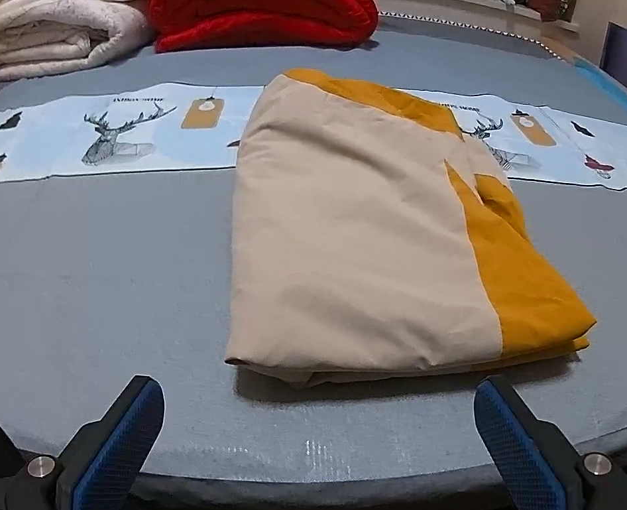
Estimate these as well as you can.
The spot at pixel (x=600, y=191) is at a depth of 54.5 centimetres.
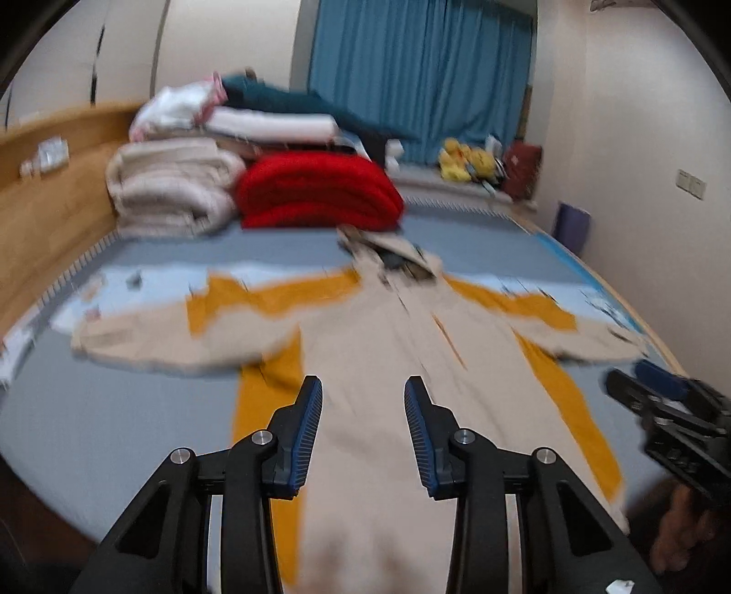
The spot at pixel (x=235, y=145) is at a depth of 79.6 centimetres.
